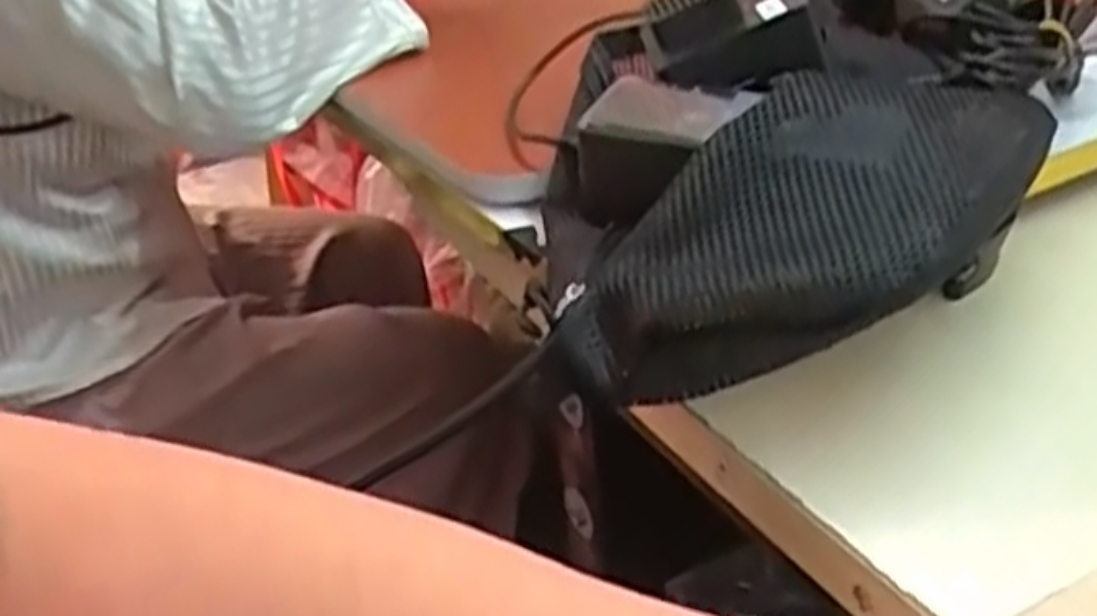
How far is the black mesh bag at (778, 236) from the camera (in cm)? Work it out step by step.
Endpoints: (616, 402), (966, 89)
Real span ~ 17.1 cm
Apparent span = sqrt((966 - 616)**2 + (402 - 89)**2) = 470 px
Focal length ~ 1150 px
Depth = focal length * real span / apparent span = 1150 * 17.1 / 470 = 41.8 cm
